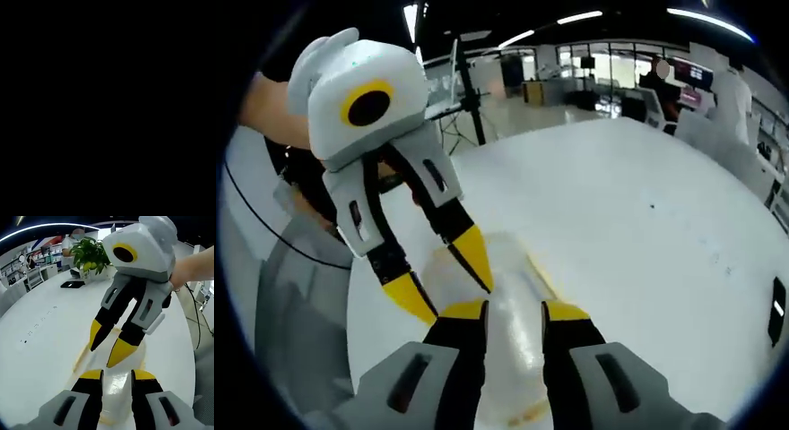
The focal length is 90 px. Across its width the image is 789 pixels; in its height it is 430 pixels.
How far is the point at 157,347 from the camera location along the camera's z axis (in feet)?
0.80

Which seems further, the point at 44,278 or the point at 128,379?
the point at 44,278

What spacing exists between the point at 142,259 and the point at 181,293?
3859 millimetres

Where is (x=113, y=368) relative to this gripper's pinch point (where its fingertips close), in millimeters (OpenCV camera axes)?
(1, 54, 86)

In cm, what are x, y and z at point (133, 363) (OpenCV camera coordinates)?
(6.6, 10.2, 21.5)

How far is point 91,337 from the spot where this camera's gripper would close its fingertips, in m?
0.05

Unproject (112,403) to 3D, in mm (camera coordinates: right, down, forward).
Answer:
(5, 171, 147)

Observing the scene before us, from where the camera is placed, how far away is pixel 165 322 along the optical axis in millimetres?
319

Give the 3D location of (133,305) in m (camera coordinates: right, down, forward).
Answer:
(0.114, -0.074, 0.389)

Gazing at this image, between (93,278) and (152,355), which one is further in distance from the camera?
(93,278)

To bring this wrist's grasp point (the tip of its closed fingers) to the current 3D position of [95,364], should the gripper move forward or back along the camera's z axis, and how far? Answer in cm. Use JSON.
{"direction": "forward", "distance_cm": 9.4}

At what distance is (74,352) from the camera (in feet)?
0.79

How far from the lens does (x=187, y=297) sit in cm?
240.0

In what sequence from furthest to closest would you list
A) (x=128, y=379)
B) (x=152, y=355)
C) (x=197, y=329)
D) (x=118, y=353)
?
(x=197, y=329)
(x=152, y=355)
(x=128, y=379)
(x=118, y=353)

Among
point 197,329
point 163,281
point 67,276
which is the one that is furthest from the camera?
point 197,329

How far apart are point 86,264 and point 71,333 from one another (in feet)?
1.31

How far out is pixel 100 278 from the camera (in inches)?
22.92

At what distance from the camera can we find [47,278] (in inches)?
91.83

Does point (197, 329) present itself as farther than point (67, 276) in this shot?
Yes

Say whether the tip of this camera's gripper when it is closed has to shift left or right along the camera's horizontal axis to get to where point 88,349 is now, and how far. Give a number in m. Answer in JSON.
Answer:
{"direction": "left", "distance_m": 0.061}

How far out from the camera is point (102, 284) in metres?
0.56

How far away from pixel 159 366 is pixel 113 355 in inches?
6.88

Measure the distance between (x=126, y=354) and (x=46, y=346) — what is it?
0.26 m

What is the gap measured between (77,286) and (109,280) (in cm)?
22.0

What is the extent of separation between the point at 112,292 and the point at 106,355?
16.2 centimetres

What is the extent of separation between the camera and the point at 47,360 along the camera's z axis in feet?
0.71

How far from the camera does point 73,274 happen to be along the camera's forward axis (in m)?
0.65
